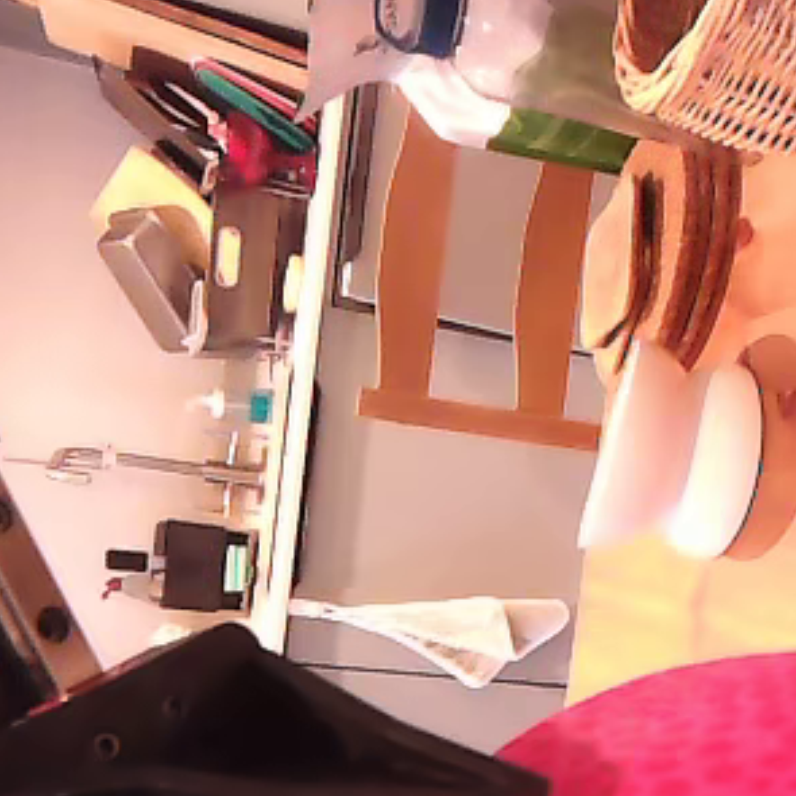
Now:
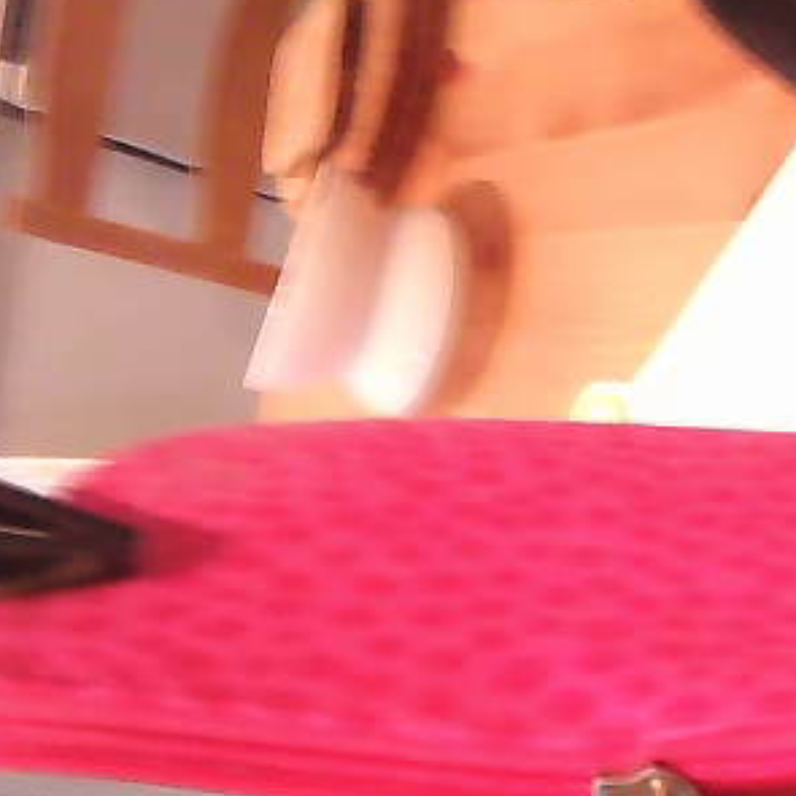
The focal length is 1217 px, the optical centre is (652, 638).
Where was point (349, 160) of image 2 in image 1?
[655, 330]
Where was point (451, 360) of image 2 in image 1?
[760, 505]
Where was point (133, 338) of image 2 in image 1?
[461, 491]
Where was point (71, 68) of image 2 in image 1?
[410, 273]
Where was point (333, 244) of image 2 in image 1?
[645, 408]
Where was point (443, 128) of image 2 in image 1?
[740, 291]
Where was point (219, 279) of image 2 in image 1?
[541, 440]
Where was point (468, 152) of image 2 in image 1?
[764, 311]
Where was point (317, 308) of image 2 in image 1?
[635, 471]
